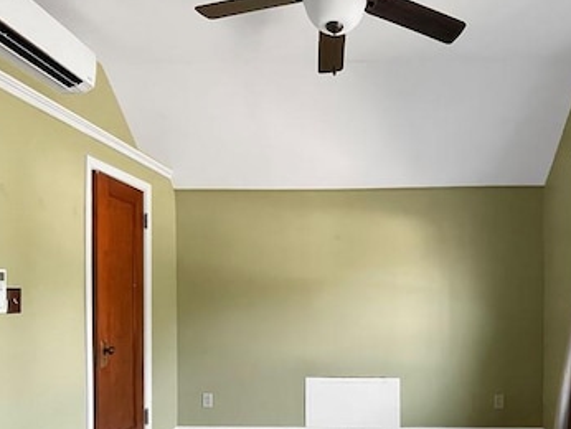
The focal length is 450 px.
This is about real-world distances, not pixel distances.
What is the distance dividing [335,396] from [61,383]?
2.05m

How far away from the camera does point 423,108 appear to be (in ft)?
10.9

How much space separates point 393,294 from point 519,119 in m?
1.71

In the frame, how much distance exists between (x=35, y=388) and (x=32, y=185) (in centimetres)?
105

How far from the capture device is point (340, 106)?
3415 millimetres

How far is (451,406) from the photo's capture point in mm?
3494

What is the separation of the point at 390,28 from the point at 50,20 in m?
1.75

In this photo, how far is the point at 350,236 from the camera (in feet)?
12.8

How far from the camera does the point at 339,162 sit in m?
3.78

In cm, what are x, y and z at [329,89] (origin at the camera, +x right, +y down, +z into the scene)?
(34, -86, 333)

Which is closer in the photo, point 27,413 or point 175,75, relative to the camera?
point 27,413

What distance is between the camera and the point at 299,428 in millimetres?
3696

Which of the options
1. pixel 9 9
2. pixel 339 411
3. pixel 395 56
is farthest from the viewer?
pixel 339 411

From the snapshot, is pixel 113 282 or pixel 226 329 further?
pixel 226 329

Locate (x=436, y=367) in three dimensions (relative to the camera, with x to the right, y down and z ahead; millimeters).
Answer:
(1315, 1328, 3583)

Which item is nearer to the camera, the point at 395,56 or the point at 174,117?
the point at 395,56

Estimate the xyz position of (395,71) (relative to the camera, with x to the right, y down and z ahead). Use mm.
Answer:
(783, -963, 3173)

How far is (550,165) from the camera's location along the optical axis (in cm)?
349

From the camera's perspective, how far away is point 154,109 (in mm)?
3663

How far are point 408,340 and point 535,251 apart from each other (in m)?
1.36

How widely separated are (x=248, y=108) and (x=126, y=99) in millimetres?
860

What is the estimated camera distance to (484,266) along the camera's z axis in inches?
143

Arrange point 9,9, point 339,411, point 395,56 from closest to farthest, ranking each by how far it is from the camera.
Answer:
point 9,9 < point 395,56 < point 339,411
